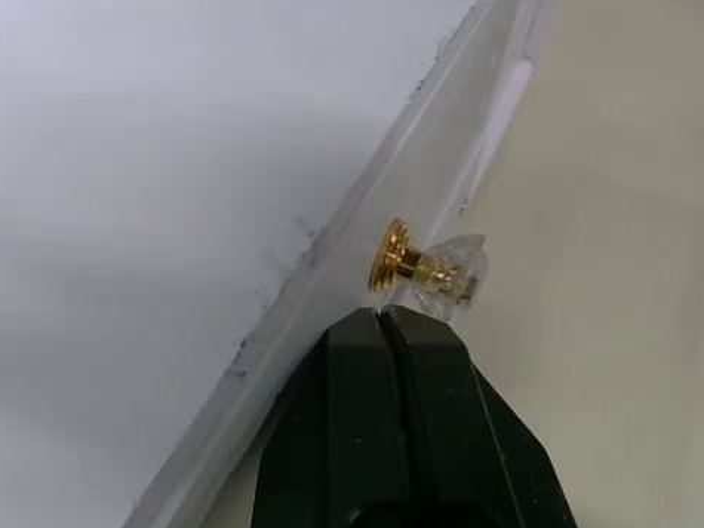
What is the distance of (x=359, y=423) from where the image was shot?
2.54 inches

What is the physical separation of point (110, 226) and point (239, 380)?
31 millimetres

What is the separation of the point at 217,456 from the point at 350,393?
1.7 centimetres

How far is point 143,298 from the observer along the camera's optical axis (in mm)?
67

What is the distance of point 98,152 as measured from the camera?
89 mm

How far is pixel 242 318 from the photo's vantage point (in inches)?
2.59

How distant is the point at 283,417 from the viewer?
7.0 centimetres

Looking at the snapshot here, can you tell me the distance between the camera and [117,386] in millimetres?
62

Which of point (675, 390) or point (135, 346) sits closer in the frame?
point (135, 346)

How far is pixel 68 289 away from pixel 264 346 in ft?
0.09

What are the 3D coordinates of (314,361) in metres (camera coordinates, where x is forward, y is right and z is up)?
(0.077, -0.005, -0.013)

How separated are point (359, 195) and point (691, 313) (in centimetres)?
16.9

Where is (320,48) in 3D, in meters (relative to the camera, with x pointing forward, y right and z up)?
(0.089, -0.005, 0.033)

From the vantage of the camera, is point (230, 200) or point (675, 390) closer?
point (230, 200)

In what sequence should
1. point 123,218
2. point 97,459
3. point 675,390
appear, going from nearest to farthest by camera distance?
point 97,459 → point 123,218 → point 675,390

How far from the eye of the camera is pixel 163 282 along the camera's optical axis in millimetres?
68

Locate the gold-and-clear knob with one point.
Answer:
[423,267]

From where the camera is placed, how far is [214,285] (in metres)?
0.08
